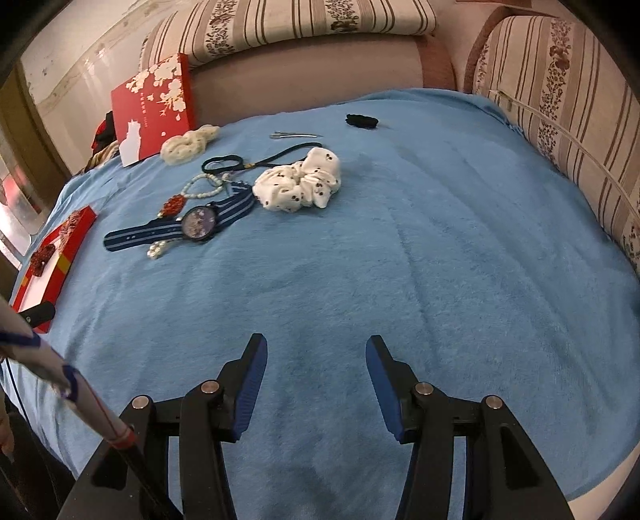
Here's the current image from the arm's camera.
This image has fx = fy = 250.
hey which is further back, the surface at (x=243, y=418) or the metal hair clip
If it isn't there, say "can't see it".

The metal hair clip

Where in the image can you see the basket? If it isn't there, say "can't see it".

can't see it

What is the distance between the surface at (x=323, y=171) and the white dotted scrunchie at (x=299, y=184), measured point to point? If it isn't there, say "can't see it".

0.025 metres

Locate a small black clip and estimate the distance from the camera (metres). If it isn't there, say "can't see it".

(x=362, y=121), 0.306 metres

